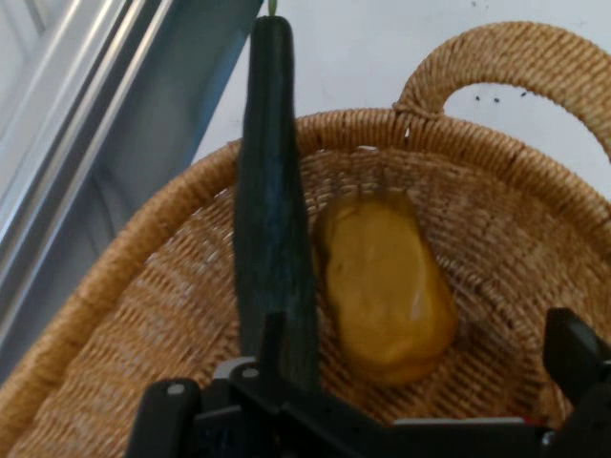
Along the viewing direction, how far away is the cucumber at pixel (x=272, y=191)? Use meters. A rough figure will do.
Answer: 0.24 m
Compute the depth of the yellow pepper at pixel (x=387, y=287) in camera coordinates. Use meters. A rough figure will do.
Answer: 0.25 m
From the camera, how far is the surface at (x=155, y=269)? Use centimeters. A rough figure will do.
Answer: 29 cm
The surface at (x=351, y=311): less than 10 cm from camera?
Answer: No
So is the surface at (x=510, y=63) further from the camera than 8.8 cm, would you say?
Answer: Yes
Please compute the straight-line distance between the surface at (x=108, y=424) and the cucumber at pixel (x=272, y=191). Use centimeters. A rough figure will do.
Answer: 16 cm
